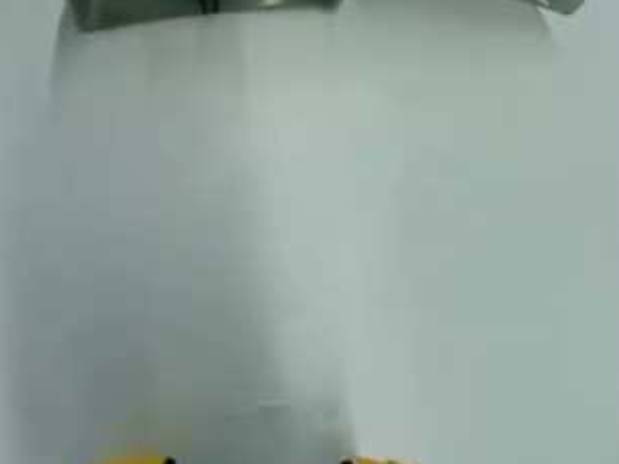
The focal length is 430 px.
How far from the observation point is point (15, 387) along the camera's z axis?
110mm

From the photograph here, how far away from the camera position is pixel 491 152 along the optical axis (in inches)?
6.24

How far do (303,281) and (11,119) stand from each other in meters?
0.129

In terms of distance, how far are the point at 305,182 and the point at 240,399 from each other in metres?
0.073

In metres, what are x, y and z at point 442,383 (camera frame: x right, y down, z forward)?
(0.044, 0.048, 0.131)

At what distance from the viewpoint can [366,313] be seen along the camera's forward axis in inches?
5.27

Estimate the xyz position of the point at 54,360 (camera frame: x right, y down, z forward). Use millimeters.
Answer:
(-80, 40, 115)

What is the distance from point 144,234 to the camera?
5.17 inches

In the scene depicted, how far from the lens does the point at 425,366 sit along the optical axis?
132 millimetres

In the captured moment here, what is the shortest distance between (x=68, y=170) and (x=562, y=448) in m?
0.210

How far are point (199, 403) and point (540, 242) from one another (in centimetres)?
13.5

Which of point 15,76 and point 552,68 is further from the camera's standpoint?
point 552,68

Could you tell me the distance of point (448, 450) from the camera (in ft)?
0.409

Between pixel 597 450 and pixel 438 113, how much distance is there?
0.497 ft

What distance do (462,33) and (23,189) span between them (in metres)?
0.194

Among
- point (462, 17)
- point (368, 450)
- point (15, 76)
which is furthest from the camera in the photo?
point (462, 17)

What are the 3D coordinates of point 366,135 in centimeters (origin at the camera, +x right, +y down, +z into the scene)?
(2.1, -3.5, 15.2)

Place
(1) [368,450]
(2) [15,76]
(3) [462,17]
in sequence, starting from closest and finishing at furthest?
(1) [368,450] → (2) [15,76] → (3) [462,17]

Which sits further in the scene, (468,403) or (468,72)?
(468,72)

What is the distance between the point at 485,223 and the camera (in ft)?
0.489

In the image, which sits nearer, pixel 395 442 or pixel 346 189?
pixel 395 442

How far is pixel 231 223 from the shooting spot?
0.136m

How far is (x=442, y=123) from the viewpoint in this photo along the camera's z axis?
15.9 centimetres
